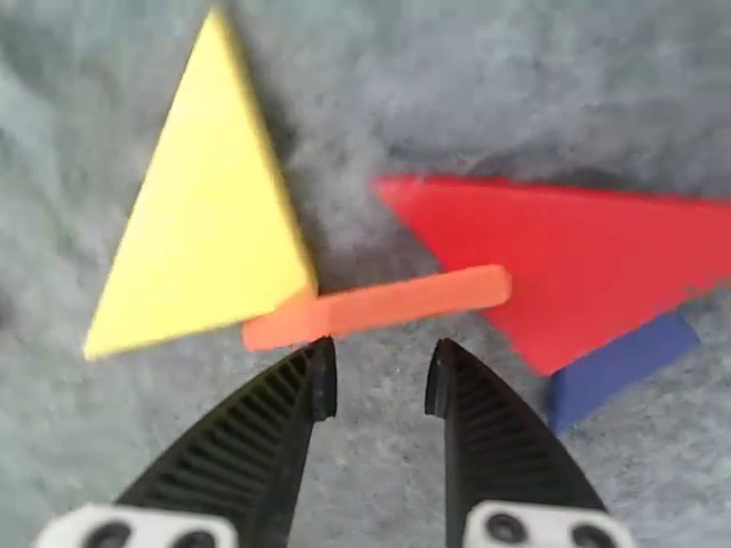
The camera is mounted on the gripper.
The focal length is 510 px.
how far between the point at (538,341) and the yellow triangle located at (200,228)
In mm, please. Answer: About 93 millimetres
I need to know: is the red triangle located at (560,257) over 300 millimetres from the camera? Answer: No
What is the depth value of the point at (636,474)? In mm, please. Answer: About 171 millimetres
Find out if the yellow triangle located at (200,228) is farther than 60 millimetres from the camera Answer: Yes
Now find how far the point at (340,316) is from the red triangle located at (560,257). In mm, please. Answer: About 58 millimetres
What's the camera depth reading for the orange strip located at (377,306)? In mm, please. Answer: About 134 millimetres
